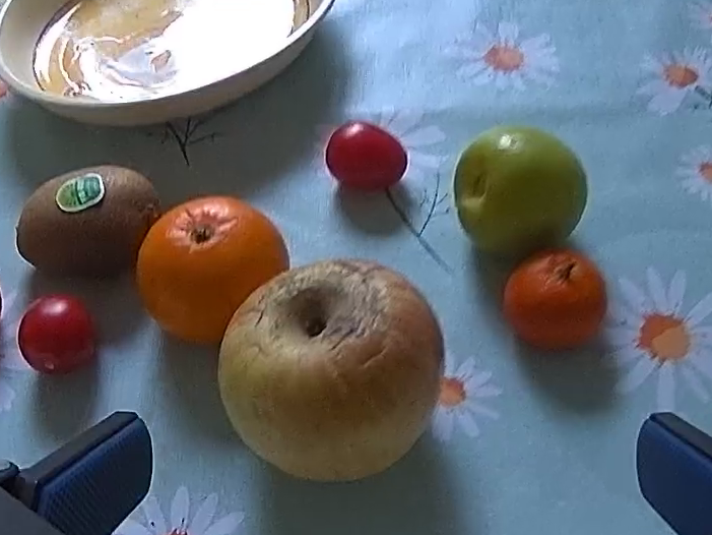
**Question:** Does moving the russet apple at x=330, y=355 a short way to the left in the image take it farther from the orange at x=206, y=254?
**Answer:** no

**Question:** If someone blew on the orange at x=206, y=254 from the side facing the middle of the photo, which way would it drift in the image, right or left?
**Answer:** left

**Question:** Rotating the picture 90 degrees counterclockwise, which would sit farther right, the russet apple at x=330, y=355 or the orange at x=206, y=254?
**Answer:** the russet apple

